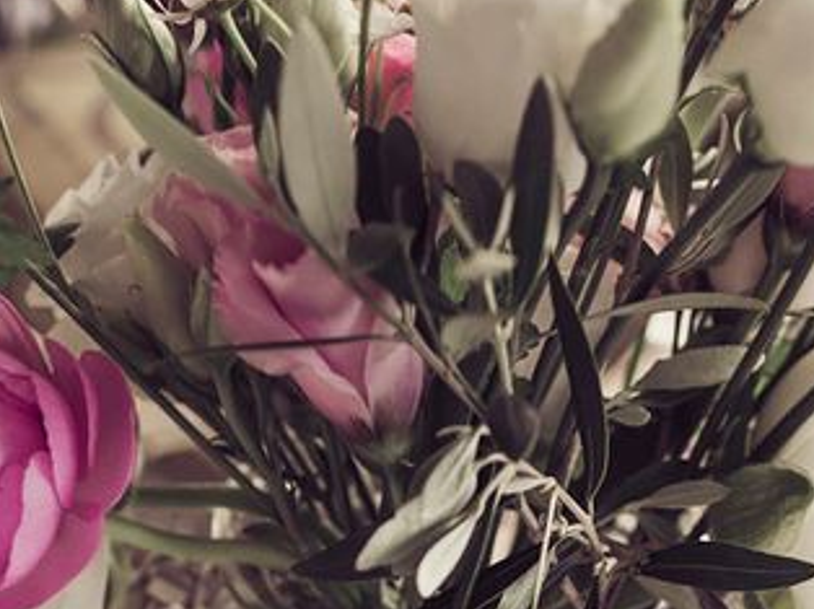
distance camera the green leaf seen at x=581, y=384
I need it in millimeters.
464 millimeters

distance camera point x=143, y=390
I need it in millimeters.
492 millimeters

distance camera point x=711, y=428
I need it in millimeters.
510 millimeters

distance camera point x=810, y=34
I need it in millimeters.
419 millimeters

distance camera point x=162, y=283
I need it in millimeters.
475 millimeters

